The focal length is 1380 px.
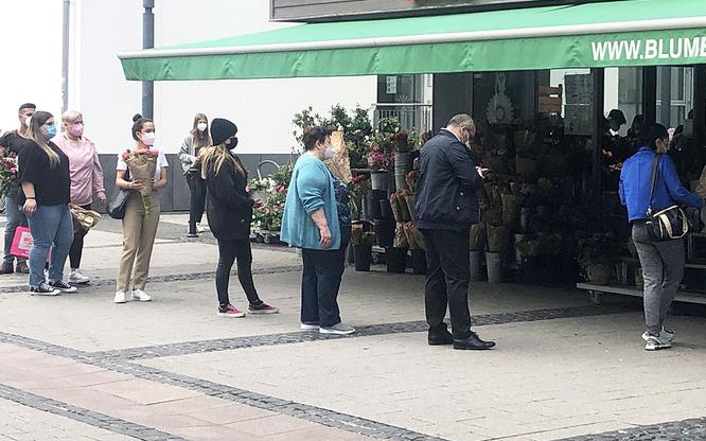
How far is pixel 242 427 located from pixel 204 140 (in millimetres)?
11459

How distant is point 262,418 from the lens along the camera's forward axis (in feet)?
26.1

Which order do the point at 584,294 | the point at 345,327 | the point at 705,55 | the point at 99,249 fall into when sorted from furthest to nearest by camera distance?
the point at 99,249 → the point at 584,294 → the point at 345,327 → the point at 705,55

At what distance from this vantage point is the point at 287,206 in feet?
35.2

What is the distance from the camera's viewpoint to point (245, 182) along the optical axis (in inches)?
455

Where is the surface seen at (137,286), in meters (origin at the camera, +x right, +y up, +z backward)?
(-2.01, -0.62, -12.95)

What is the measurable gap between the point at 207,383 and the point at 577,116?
22.5 ft

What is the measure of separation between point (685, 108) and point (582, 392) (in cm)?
565

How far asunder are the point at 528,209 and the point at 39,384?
624 centimetres

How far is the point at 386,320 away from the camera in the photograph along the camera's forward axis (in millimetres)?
11658

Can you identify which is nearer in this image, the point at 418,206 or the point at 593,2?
the point at 418,206

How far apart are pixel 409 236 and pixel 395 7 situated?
7.86 ft

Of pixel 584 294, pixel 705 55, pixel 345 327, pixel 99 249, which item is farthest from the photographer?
pixel 99 249

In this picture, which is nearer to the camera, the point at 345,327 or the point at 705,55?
the point at 705,55

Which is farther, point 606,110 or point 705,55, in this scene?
point 606,110

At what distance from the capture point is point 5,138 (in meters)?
14.7

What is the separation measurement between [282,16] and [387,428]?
886 centimetres

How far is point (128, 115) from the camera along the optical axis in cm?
2293

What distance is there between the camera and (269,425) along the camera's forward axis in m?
7.77

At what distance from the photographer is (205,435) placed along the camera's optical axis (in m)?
7.54

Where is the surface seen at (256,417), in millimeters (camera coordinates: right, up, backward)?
(-557, -1130, -7981)

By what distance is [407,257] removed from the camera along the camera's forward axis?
1511 cm

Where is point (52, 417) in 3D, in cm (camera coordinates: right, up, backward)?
(-171, -112, -796)
